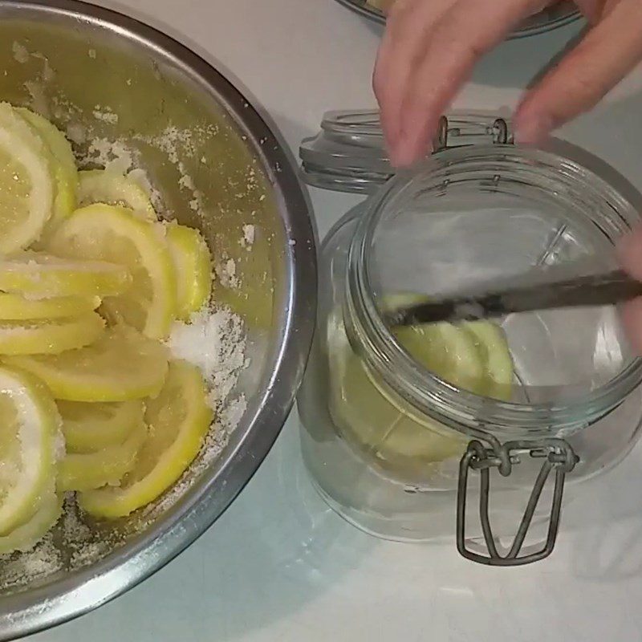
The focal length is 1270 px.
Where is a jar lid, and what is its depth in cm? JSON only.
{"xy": [368, 154], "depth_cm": 49.7}
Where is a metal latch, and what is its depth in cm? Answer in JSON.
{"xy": [505, 465], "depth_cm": 42.5}
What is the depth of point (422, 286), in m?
0.492
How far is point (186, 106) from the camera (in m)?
0.485
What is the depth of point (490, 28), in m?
0.436
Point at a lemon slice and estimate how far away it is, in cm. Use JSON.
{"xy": [103, 367], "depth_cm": 47.9}
